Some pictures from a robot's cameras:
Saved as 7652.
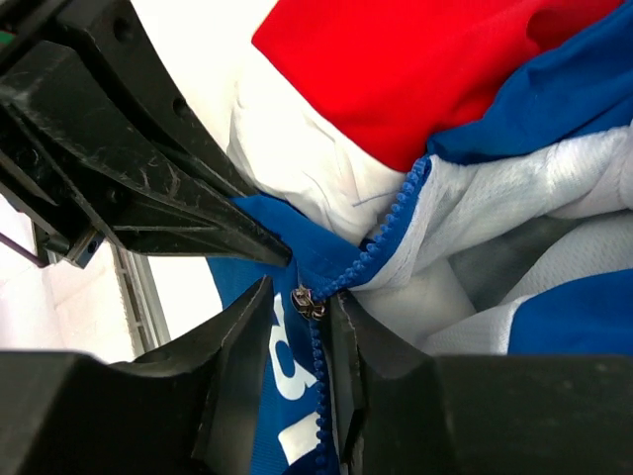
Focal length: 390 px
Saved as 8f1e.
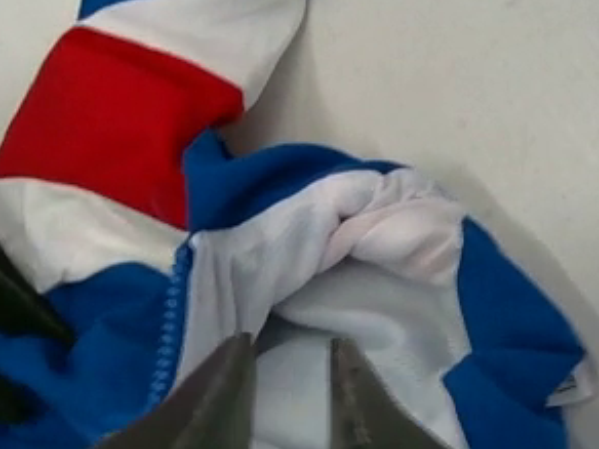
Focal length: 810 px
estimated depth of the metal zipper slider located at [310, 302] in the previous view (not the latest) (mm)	141
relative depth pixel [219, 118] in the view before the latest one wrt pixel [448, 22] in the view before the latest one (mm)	153
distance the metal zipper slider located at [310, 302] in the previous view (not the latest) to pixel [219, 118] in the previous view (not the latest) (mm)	191
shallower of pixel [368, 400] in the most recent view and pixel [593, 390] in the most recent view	pixel [368, 400] in the most recent view
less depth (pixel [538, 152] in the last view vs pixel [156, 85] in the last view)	pixel [538, 152] in the last view
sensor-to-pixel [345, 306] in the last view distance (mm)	269
